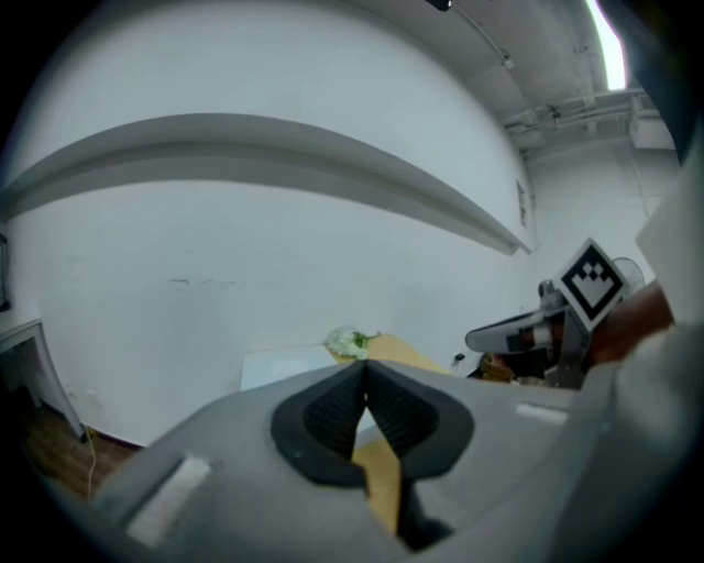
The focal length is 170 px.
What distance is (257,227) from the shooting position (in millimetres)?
479

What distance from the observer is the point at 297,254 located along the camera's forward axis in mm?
547

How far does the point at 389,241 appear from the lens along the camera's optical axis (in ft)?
2.322

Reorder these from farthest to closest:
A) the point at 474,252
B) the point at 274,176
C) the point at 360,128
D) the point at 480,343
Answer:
the point at 474,252 → the point at 274,176 → the point at 360,128 → the point at 480,343

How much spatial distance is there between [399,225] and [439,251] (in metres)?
0.311

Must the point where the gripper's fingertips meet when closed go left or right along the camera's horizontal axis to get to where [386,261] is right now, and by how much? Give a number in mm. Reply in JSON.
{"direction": "right", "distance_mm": 122}

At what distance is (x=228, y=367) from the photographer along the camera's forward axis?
0.466 metres

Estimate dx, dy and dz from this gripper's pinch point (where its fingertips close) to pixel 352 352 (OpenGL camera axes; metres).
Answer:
(-0.021, -0.183, -0.404)

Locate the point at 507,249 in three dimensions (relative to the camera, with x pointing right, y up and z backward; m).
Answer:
(1.619, 0.332, -1.410)

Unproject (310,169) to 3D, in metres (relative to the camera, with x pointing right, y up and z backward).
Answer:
(-0.166, 0.399, -0.526)

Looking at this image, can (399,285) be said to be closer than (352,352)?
No

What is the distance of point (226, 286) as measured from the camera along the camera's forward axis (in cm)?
45.3

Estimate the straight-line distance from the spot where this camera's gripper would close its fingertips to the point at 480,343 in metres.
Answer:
0.149

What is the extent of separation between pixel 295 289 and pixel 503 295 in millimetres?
1995

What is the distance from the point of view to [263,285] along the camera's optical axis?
19.96 inches

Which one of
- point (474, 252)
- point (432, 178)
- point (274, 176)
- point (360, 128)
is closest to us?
point (360, 128)

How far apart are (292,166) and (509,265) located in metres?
2.199

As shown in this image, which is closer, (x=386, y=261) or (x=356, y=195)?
(x=356, y=195)

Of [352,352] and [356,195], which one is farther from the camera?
[356,195]

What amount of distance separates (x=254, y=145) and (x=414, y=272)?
84.4 centimetres

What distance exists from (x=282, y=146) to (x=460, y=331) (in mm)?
1445

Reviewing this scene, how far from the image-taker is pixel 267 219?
49.0cm

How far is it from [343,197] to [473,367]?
1.805 metres

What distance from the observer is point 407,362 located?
520 millimetres

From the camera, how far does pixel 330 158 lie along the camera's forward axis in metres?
0.544

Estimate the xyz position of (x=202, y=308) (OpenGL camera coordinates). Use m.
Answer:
(-0.497, -0.092, -0.422)

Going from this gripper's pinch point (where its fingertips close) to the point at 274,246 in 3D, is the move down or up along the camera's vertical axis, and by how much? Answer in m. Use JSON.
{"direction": "up", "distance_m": 0.163}
